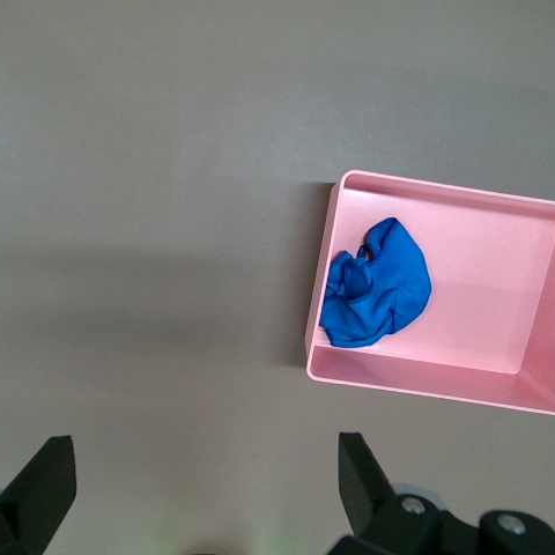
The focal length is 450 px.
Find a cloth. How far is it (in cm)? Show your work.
Position in the image: (378, 289)
Opposite edges: (323, 325), (422, 252)
Apparent size = √((422 − 323)² + (325 − 252)²) = 123 px
Real size ≈ 16.1 cm
Depth = focal length × real size / apparent size = 450 × 16.1 / 123 = 58.9 cm
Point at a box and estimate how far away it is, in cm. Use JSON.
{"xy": [504, 335], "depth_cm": 61.0}
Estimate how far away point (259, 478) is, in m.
0.662
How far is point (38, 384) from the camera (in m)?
0.644
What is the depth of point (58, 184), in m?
0.591
